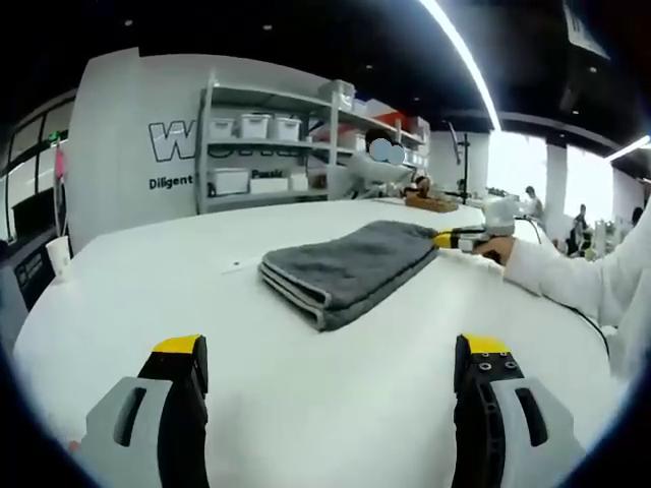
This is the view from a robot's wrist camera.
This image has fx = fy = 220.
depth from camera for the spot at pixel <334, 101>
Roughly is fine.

It's 2.24 m away.

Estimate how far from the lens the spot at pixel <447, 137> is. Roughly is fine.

Roughly 5.05 m.

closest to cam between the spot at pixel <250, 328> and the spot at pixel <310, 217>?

the spot at pixel <250, 328>

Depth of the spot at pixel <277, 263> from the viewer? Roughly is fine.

Maybe 0.27 m.

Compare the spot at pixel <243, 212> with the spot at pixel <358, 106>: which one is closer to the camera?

The spot at pixel <243, 212> is in front.

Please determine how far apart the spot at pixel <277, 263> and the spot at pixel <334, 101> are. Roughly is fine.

That's roughly 2.65 m.

